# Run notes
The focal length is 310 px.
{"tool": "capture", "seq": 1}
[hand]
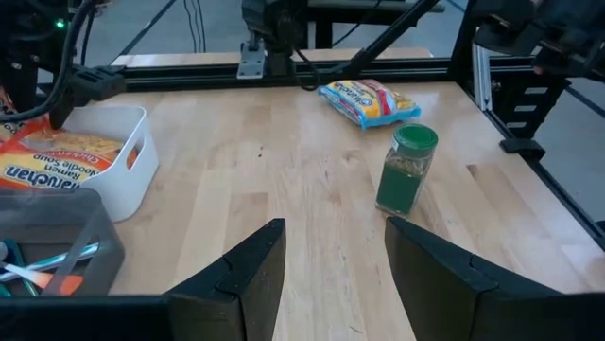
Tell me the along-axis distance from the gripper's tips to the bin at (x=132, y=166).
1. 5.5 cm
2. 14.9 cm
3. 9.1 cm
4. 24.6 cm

4

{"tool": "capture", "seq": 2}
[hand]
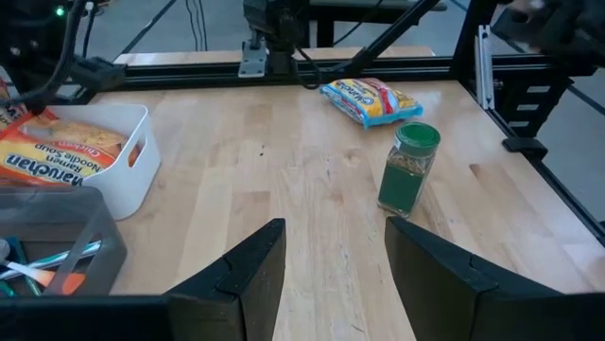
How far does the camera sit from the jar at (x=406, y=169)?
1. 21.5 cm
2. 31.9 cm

2

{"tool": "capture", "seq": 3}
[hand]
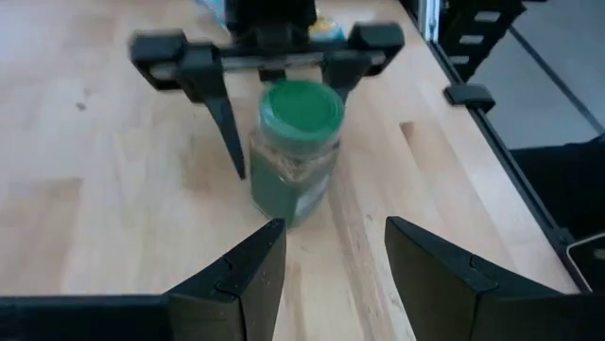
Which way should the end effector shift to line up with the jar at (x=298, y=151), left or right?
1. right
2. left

2

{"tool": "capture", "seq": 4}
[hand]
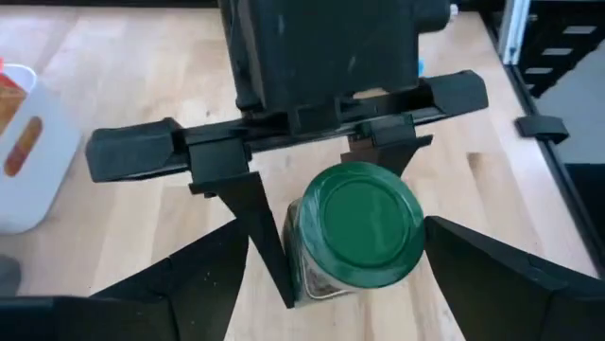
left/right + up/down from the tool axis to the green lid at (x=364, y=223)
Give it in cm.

Right: 0.9 cm, up: 0.6 cm.

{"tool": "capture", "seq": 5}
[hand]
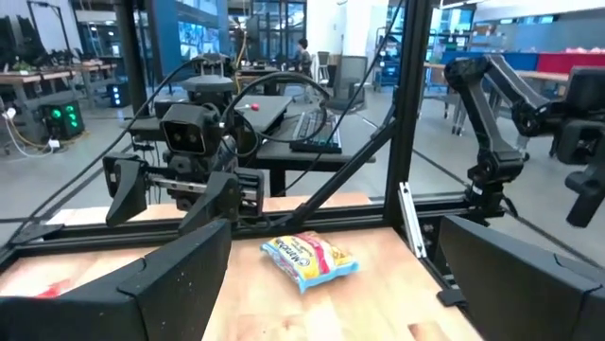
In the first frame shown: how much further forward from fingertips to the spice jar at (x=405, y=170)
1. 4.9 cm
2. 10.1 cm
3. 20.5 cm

3

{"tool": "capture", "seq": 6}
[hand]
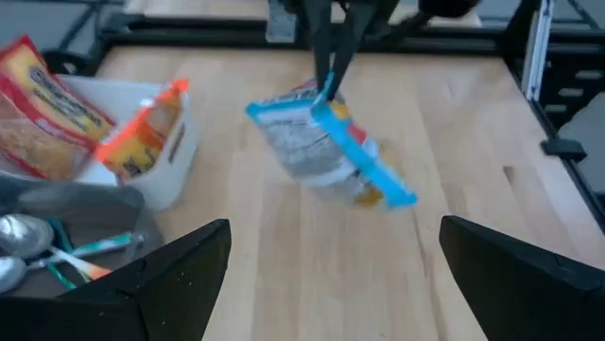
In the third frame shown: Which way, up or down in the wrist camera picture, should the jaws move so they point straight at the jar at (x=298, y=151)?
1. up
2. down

1

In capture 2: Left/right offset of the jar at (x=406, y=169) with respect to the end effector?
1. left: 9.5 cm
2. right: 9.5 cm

2

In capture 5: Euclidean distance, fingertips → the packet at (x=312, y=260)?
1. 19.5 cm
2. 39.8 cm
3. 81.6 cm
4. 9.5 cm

2

